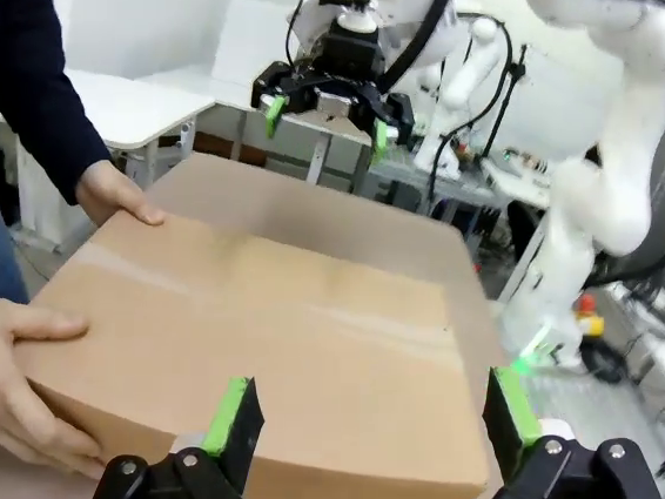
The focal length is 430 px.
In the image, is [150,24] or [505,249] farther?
[505,249]

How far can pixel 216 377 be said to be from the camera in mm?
268

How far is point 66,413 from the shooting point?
22.4cm

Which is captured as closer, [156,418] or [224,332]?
[156,418]

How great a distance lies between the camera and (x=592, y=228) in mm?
652

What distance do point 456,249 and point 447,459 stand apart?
583 millimetres

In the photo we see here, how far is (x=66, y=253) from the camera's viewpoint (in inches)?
63.60

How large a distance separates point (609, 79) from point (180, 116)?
10.522 ft

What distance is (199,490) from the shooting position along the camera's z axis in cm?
8.2

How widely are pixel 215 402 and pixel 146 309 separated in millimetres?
97

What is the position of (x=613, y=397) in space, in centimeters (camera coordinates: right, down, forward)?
(57.8, 30.5, 70.6)

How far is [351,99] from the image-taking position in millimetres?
374

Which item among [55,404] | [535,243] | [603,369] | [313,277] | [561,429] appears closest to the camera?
[561,429]

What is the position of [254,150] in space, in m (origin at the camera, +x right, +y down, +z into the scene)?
(-0.639, -0.805, 3.384)

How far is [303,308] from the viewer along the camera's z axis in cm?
35.8

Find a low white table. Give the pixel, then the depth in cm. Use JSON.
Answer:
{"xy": [131, 103], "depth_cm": 105.4}

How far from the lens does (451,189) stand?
1.80m

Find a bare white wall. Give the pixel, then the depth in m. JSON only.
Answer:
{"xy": [142, 11], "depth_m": 1.700}

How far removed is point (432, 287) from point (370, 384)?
17.9 centimetres
